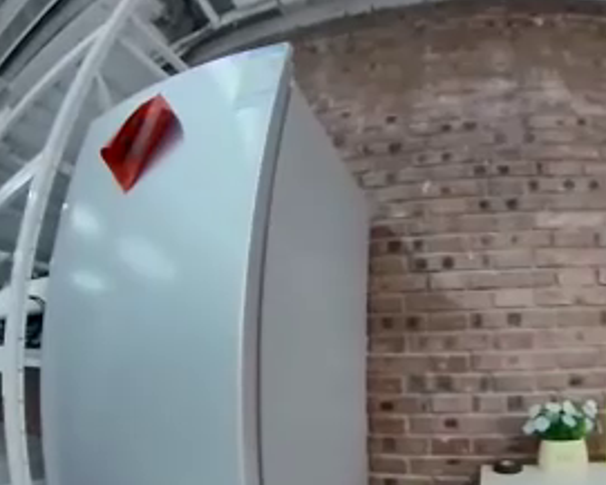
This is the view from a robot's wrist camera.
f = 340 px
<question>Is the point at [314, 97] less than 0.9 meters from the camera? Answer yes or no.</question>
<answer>no</answer>
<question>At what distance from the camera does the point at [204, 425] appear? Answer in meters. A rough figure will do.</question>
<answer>0.40 meters</answer>
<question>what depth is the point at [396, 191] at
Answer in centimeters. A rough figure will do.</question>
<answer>107 centimeters</answer>
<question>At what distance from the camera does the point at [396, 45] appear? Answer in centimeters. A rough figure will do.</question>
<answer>130 centimeters</answer>
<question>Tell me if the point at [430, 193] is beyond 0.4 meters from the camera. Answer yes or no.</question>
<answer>yes</answer>
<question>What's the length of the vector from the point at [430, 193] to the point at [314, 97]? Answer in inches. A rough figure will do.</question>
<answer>26 inches</answer>
